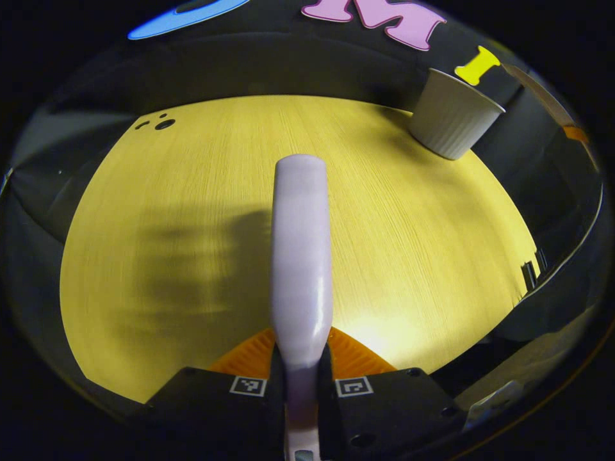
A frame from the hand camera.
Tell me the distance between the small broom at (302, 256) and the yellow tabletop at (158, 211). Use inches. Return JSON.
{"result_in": 10}

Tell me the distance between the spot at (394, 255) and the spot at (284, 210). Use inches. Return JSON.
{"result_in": 8}

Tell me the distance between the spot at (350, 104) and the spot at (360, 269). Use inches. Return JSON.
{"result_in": 21}

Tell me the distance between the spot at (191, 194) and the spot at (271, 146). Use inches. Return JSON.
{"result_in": 7}

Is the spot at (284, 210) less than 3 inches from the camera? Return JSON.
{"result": false}

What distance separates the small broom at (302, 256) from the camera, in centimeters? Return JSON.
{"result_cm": 11}

